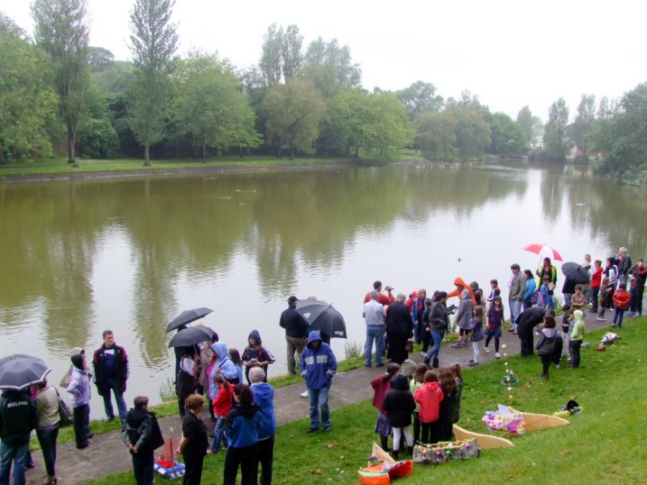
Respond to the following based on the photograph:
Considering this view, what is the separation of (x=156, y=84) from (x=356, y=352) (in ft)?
180

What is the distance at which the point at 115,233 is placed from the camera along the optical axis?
31.0 meters

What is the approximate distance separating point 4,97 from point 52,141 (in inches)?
549

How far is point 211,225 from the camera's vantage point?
34018mm

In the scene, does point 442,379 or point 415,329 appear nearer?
point 442,379

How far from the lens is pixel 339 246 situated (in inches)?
1147

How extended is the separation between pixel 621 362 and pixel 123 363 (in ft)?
33.3

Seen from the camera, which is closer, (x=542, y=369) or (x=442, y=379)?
(x=442, y=379)

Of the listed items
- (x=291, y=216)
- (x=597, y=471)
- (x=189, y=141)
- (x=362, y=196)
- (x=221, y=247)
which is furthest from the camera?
(x=189, y=141)

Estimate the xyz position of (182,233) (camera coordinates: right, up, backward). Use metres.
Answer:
(-7.20, 0.46, -31.72)

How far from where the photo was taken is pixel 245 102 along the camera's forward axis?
73.0 metres

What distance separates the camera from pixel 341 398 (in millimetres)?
11577

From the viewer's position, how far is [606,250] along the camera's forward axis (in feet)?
97.3

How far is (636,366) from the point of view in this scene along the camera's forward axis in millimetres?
12185

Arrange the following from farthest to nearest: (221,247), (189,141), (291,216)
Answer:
(189,141) → (291,216) → (221,247)

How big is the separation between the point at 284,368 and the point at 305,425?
4.48 meters

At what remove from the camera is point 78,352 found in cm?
967

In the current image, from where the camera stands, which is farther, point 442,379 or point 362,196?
point 362,196

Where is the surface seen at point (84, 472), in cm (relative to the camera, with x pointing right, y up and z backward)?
(-345, -335, -891)

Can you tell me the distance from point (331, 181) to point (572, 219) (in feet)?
91.7

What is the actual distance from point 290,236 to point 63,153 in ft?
139

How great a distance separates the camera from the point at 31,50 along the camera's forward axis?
53.4 metres

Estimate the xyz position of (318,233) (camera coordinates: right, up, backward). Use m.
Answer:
(-0.25, 0.49, -32.52)
